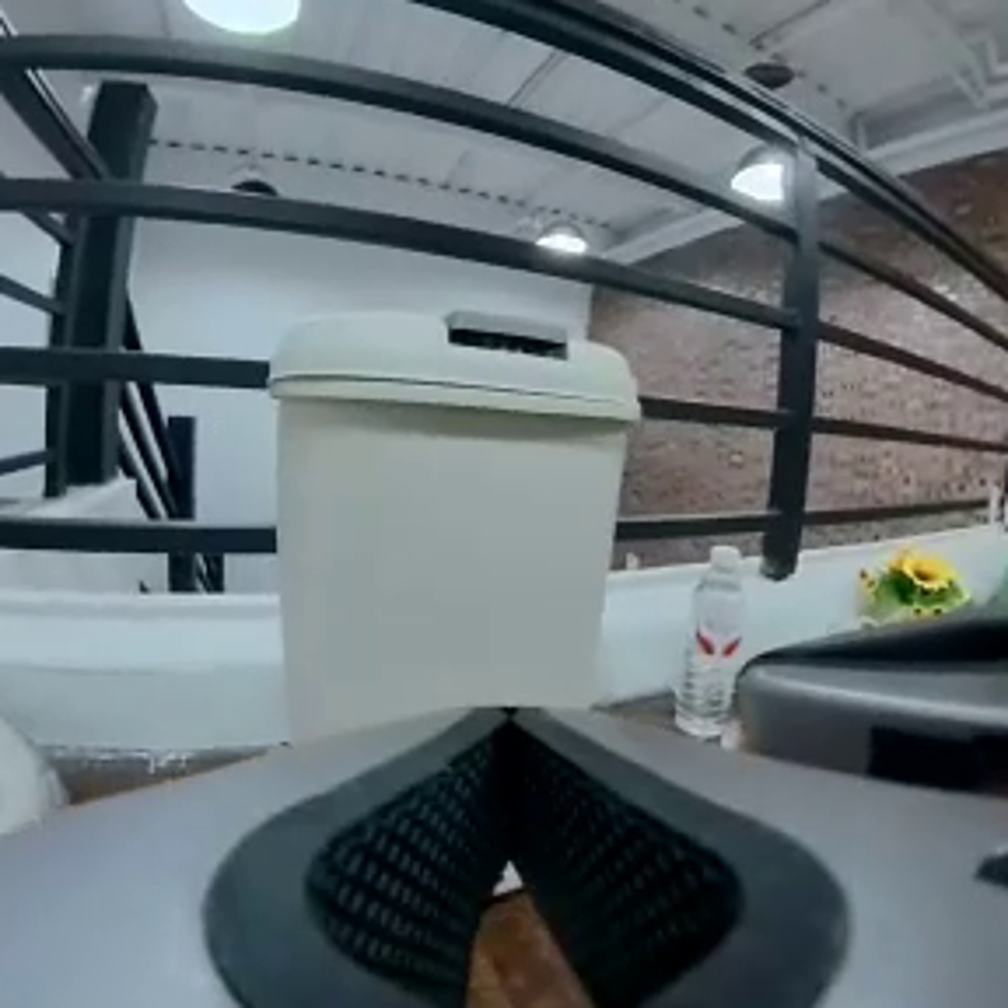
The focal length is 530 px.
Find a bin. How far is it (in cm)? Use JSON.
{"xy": [442, 512], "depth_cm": 24.8}
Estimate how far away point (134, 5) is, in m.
2.441
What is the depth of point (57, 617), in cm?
49.9
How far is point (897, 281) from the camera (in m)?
1.007
